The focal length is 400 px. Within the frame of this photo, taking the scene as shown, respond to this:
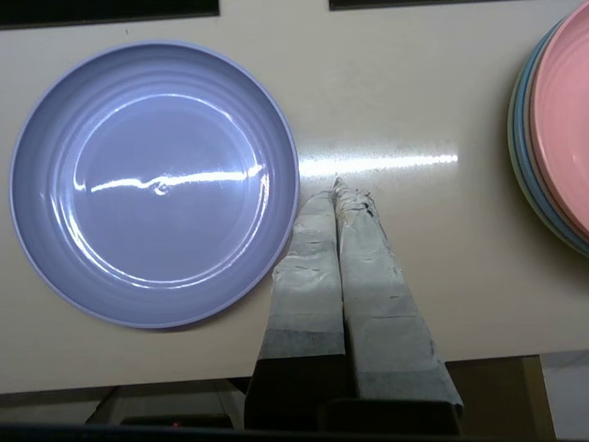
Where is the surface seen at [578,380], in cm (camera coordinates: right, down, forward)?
(24.2, 13.6, 33.3)

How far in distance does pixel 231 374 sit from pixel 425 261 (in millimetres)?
165

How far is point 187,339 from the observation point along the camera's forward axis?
292mm

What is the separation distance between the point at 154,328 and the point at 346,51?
25.8 cm

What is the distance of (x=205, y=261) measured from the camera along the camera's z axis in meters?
0.297

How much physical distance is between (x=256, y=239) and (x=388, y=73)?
0.545 ft

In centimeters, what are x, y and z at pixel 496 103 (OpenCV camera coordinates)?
(15.9, -9.3, 31.1)

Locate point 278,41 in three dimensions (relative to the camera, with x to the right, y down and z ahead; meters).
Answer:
(-0.013, -0.142, 0.316)

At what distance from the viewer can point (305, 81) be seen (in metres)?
0.313

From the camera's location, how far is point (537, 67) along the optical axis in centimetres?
25.8

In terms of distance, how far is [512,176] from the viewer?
0.305 m

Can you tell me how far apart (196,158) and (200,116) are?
0.033m

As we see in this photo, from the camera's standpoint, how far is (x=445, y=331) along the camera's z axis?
293 millimetres

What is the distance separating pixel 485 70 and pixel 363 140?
4.48 inches

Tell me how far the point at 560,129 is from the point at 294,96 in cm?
19.9

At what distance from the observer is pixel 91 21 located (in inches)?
12.44

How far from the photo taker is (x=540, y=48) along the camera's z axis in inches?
10.45

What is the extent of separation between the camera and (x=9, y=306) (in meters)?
0.294
